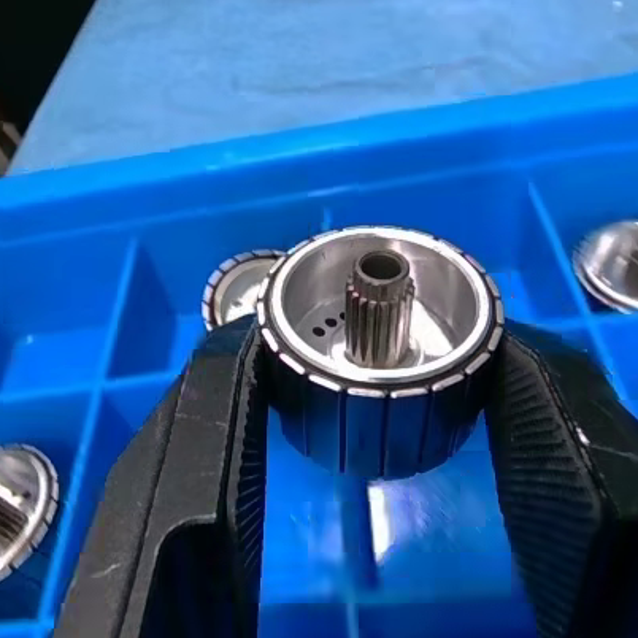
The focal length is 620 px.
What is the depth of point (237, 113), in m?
0.284
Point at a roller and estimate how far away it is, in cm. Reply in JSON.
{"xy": [381, 326], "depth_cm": 8.3}
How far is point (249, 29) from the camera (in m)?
0.348
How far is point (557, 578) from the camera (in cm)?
6.6
